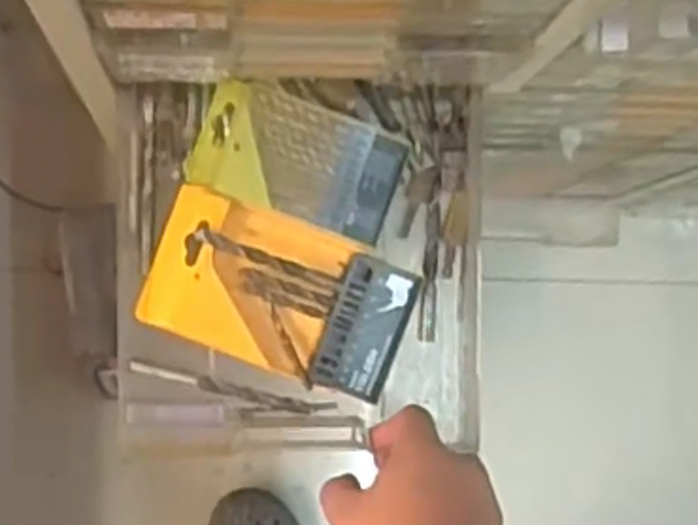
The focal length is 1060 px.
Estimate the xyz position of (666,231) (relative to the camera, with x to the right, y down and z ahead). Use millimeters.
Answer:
(391, -36, 1349)

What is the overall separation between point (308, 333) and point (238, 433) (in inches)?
3.18

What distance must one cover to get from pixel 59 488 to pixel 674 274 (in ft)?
2.634

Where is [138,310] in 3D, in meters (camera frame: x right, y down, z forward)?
(-0.139, 0.032, 0.689)

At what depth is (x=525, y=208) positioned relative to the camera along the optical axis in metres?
1.204

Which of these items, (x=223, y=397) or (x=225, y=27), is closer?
(x=225, y=27)

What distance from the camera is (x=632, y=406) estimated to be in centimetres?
138.5

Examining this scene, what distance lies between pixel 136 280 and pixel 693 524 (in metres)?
0.943

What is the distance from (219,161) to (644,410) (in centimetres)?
87.1

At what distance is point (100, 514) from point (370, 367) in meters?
0.675

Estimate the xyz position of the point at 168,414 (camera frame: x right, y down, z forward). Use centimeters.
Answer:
(-11.8, 10.0, 68.3)

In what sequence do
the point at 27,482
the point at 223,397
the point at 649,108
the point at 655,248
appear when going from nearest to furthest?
the point at 223,397 < the point at 649,108 < the point at 27,482 < the point at 655,248

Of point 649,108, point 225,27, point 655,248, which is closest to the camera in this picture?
point 225,27

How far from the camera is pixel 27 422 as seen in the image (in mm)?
1232

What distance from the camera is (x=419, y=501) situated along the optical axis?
1.927ft

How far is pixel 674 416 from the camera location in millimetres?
1373

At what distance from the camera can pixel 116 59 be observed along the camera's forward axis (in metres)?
0.581

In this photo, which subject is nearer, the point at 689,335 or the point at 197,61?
the point at 197,61

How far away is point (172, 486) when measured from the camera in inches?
49.17

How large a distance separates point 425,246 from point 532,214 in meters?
0.516

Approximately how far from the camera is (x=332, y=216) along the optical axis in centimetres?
69.4

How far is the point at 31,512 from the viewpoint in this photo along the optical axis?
1.228 m

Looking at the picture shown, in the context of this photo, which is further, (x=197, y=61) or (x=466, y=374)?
(x=466, y=374)
